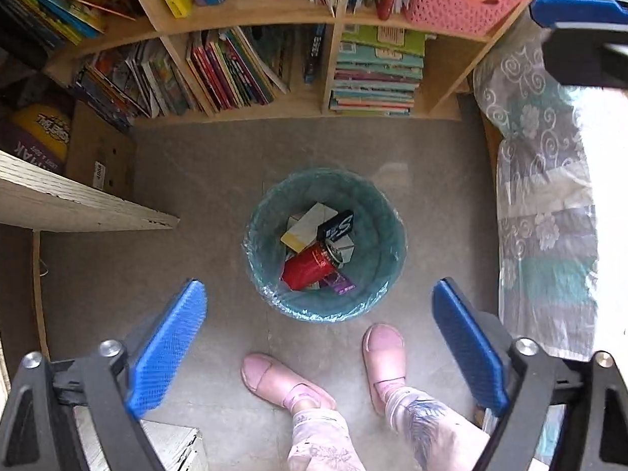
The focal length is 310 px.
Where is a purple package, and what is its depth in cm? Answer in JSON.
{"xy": [335, 279], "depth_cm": 58.2}
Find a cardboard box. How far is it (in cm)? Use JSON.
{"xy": [100, 160], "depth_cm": 56.0}
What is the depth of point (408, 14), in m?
0.423
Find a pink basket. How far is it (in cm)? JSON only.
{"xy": [453, 5], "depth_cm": 37.0}
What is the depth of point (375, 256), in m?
0.568
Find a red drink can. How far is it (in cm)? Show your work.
Location: (316, 261)
Edge pixels: (299, 252), (317, 281)
Span in pixels = √((317 − 299)² + (281 − 252)²) = 34 px
True span ≈ 6.3 cm
Depth = focal length × true span / span in pixels = 310 × 6.3 / 34 = 57.4 cm
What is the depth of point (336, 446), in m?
0.399
